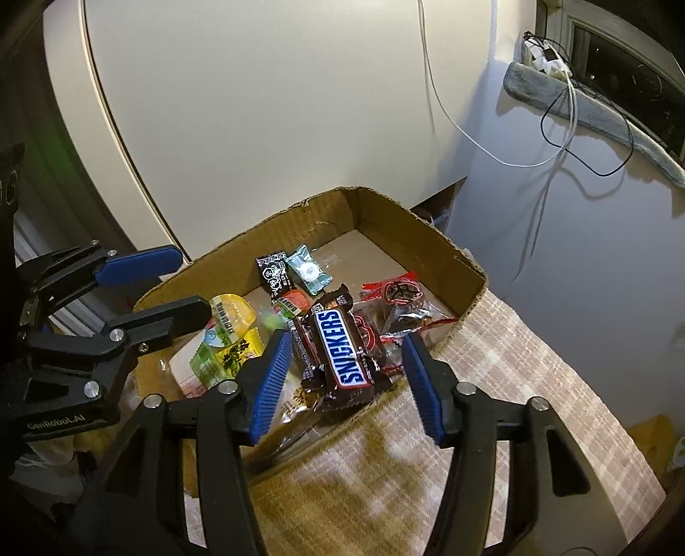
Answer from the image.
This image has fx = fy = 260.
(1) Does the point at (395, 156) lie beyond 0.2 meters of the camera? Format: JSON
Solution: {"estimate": true}
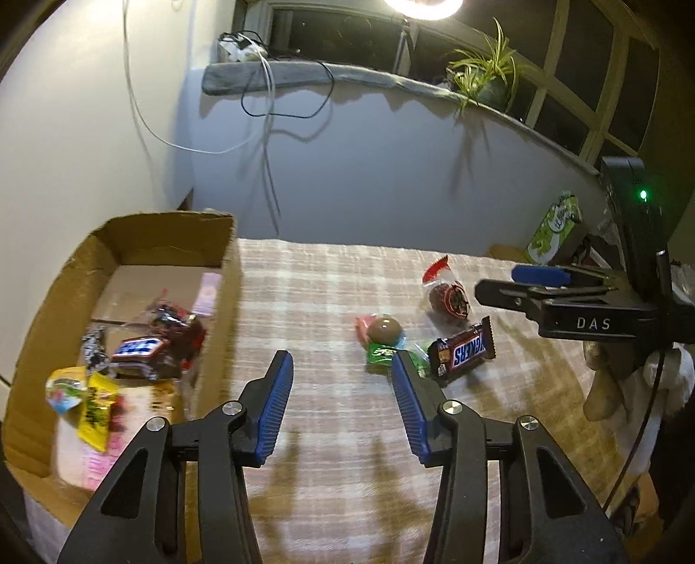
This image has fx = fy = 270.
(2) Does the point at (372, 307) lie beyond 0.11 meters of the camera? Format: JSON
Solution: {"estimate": true}
